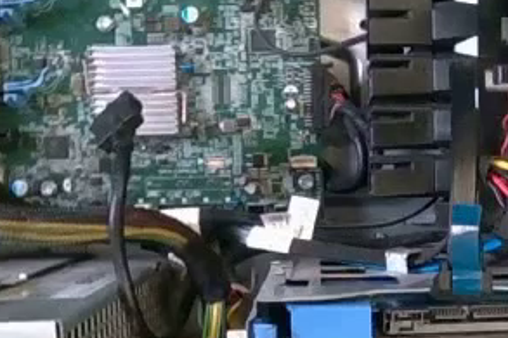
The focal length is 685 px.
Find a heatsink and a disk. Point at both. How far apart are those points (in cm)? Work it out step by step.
Heatsink: pixel (129, 71), depth ~ 34.0 cm
Disk: pixel (468, 319), depth ~ 23.1 cm
Offset in the image plane ~ 18.5 cm
Depth offset = 34.0 - 23.1 = 10.9 cm
Straight-line distance = sqrt(offset in the image plane**2 + depth offset**2) = sqrt(18.5**2 + 10.9**2) = 21.5 cm
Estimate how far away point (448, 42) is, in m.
0.278
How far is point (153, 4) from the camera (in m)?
0.348
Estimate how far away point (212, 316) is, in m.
0.291
